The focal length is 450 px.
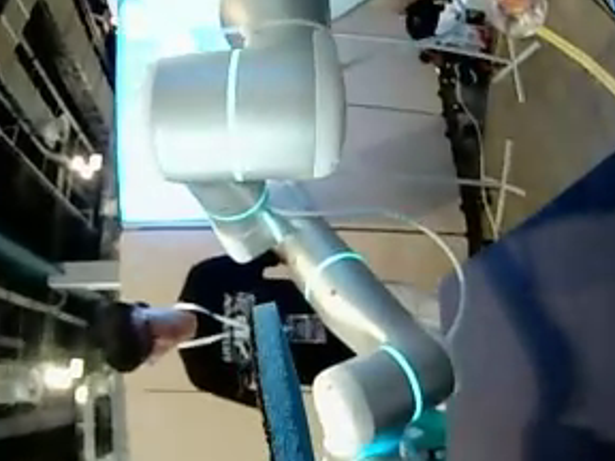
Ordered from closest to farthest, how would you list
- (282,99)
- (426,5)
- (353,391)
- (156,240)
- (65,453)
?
(282,99) < (353,391) < (156,240) < (426,5) < (65,453)

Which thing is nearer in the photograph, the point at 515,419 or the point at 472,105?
the point at 515,419

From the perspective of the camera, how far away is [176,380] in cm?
210.2

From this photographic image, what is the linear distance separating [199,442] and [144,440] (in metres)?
0.297

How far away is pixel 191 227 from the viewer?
2125 mm

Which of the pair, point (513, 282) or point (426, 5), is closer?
point (513, 282)

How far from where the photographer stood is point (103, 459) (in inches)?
224.62

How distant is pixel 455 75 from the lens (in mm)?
2511

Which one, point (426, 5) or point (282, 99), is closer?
point (282, 99)

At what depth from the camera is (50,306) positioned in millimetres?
5400

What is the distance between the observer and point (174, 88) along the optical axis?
13.80 inches

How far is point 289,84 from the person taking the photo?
1.163 ft

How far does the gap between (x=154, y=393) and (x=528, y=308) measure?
6.330ft

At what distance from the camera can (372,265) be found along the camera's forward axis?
2.336 meters

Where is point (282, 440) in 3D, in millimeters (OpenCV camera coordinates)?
(-5, 44, 88)

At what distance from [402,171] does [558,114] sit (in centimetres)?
101.2

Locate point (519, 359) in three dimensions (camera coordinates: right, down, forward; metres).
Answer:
(0.367, 0.212, 0.693)

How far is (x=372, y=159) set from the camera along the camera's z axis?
99.31 inches

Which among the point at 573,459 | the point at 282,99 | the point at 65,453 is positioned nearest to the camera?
the point at 282,99

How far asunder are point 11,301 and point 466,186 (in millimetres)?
5108

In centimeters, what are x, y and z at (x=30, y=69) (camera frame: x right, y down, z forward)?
(-337.7, -213.7, 461.0)

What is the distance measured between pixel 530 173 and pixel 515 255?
1.373m

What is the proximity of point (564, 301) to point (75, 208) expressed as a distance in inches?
254.96
